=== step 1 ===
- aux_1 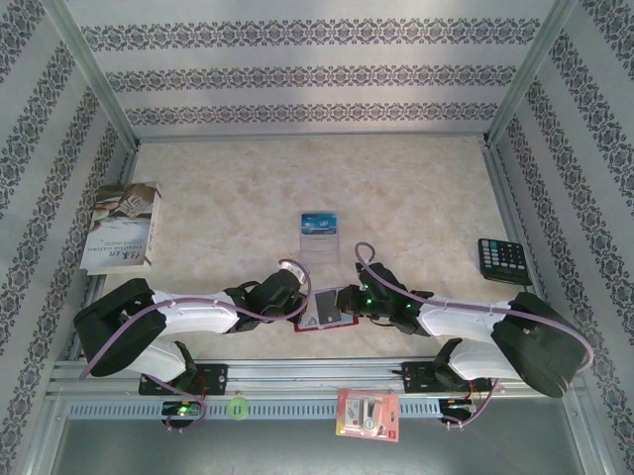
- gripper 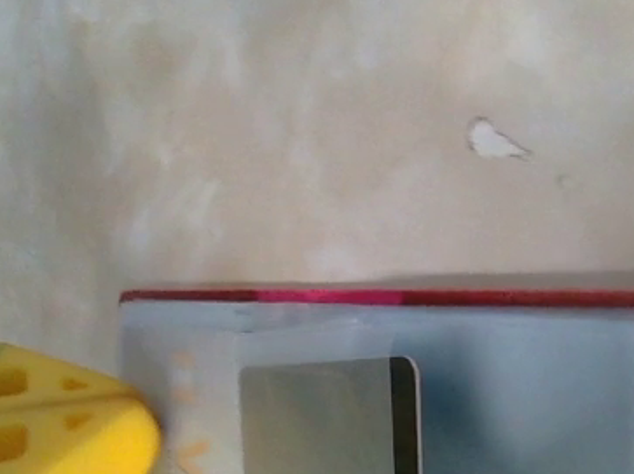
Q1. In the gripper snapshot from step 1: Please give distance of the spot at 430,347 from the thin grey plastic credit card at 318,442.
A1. ~3.3 centimetres.

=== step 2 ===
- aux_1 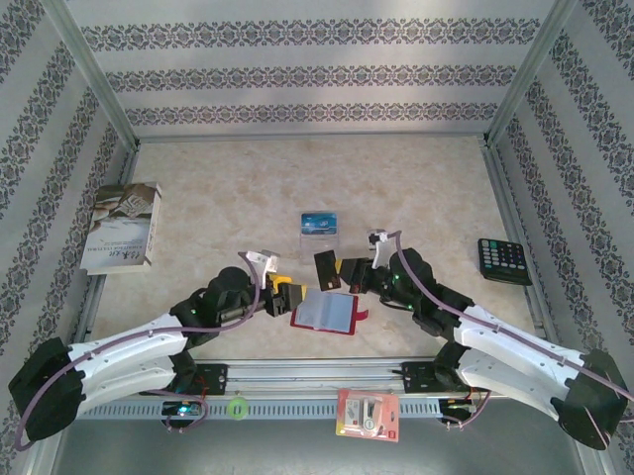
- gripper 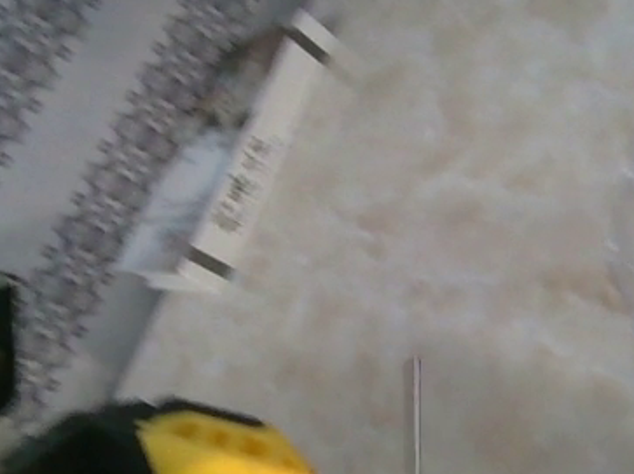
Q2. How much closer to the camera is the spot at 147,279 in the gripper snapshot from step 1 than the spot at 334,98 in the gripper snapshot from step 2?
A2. 43.3 centimetres.

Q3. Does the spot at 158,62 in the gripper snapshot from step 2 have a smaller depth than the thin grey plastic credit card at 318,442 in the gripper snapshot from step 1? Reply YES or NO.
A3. NO.

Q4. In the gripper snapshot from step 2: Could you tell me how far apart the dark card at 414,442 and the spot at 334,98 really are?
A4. ~36.0 centimetres.

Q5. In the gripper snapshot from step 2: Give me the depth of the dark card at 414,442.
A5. ~33.7 centimetres.

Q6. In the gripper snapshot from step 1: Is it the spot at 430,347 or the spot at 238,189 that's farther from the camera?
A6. The spot at 238,189.

